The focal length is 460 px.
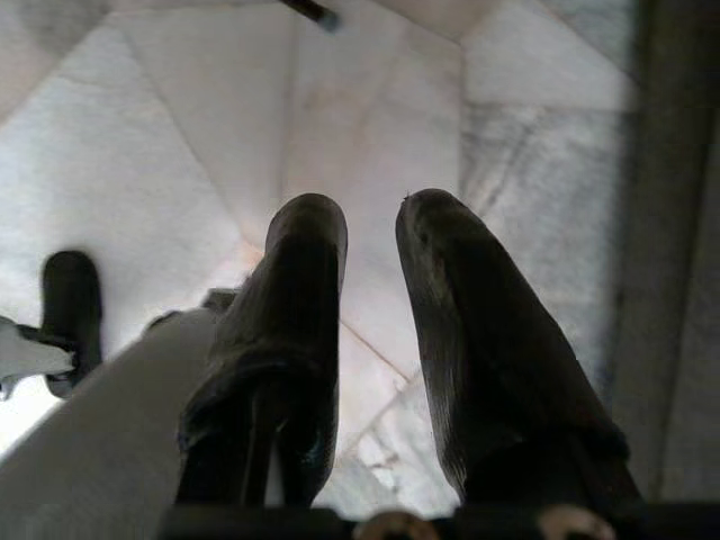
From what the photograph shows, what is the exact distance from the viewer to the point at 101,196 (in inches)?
23.59

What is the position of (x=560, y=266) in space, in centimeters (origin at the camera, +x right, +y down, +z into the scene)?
(29.8, 0.6, 66.4)

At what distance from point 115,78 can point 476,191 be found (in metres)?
0.51

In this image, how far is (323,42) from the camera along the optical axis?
2.005ft

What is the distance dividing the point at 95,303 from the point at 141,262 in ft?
0.27

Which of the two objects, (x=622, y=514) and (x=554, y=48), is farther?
(x=554, y=48)

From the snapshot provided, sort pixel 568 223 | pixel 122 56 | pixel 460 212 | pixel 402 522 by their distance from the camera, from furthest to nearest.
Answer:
pixel 568 223 > pixel 122 56 > pixel 460 212 > pixel 402 522

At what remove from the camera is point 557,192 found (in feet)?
2.16

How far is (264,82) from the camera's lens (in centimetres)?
60.8

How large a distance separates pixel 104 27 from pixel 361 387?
596 millimetres

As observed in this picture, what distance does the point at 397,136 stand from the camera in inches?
24.78

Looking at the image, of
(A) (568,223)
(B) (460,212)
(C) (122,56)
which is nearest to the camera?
(B) (460,212)

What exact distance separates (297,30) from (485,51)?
0.26 metres

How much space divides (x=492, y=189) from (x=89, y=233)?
22.02 inches

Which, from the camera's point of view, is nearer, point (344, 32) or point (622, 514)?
point (622, 514)

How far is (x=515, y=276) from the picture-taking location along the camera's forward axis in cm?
7.0

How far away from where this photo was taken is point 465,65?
63.3cm

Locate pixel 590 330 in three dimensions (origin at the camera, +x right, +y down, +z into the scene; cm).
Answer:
(34.7, 10.3, 67.3)

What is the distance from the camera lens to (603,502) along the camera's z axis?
0.207 feet

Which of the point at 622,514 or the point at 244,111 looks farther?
the point at 244,111

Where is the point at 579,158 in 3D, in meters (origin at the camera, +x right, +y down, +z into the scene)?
(0.323, -0.152, 0.657)

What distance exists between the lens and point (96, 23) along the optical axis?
1.920ft

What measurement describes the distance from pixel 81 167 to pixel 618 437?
683 millimetres
